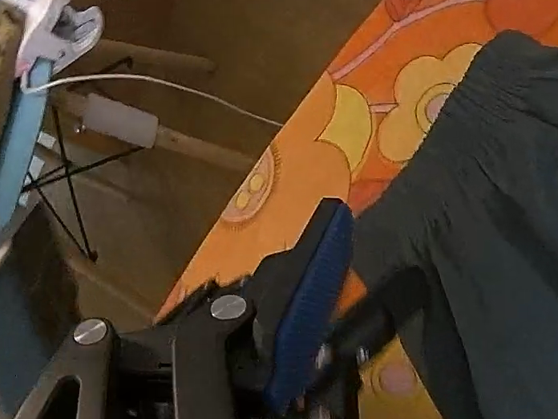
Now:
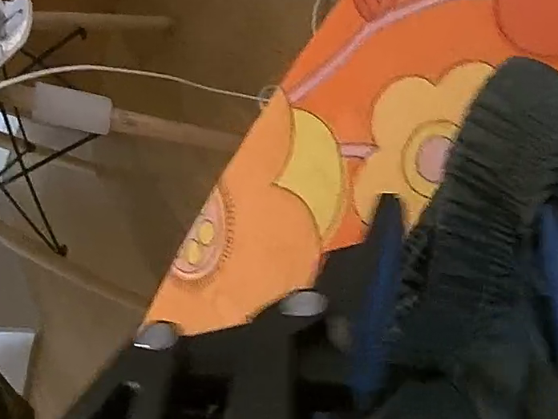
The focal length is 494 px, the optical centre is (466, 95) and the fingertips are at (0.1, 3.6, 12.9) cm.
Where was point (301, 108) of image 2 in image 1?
[342, 83]
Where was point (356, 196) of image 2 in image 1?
[380, 139]
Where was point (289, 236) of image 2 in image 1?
[325, 175]
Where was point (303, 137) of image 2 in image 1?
[342, 104]
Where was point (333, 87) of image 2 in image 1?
[368, 67]
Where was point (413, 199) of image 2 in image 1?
[418, 135]
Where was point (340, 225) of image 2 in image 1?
[366, 161]
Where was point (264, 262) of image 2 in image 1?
[304, 199]
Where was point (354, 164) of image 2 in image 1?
[380, 118]
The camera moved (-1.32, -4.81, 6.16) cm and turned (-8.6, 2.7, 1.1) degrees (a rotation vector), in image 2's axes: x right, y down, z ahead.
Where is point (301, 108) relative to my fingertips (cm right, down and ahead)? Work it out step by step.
In image 1: (342, 83)
Lens distortion: small
Without the rotation = (342, 83) rotated by (8.6, -2.7, -1.1) degrees = (314, 10)
Disparity in y = 10 − 108 = -98 px
Pixels from centre = 10 − 95 = -85 px
Depth = (focal length × move down − pixels from centre × move ahead) ÷ disparity = (494 × (-4.81) − (-85) × 6.16) ÷ (-98) = (-2376.14 − (-523.6)) ÷ (-98) = -1852.54 ÷ (-98) = 18.9 cm
Right of the camera ≈ -6.6 cm
Down from the camera ≈ 0.5 cm
Offset = (right, down, depth) − fingertips = (-6.6, 0.5, 18.9) − (0.1, 3.6, 12.9) = (-6.7, -3.1, 6.0) cm
Would closing now pinch that exact spot? no
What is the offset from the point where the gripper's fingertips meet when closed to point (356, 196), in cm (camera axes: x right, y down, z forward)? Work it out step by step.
In image 1: (380, 139)
Lens distortion: small
Without the rotation = (380, 139) rotated by (8.6, -2.7, -1.1) degrees = (356, 67)
Disparity in y = 67 − 196 = -129 px
Pixels from centre = 67 − 95 = -28 px
Depth = (focal length × move down − pixels from centre × move ahead) ÷ disparity = (494 × (-4.81) − (-28) × 6.16) ÷ (-129) = (-2376.14 − (-172.48)) ÷ (-129) = -2203.66 ÷ (-129) = 17.1 cm
Right of the camera = (x − centre x) × depth ÷ focal length = (356 − 466) × 17.1 ÷ 494 = -3.8 cm
Down from the camera = (y − centre y) × depth ÷ focal length = (196 − 95) × 17.1 ÷ 494 = 3.5 cm
Offset = (right, down, depth) − fingertips = (-3.8, 3.5, 17.1) − (0.1, 3.6, 12.9) = (-3.9, -0.1, 4.2) cm
Would closing now pinch that exact spot? no
